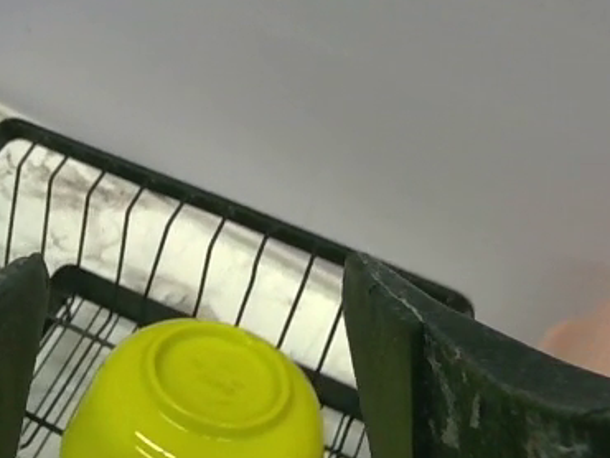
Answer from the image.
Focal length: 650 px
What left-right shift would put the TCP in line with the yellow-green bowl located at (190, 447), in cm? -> Left 0.3 cm
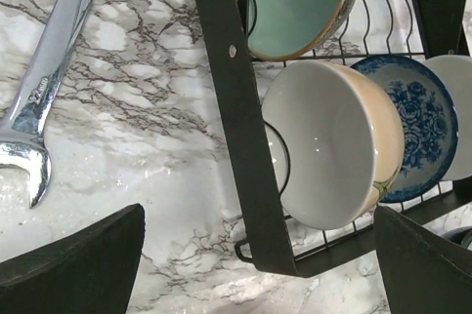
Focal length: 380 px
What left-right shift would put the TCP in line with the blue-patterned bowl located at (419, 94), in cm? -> Right 12.6 cm
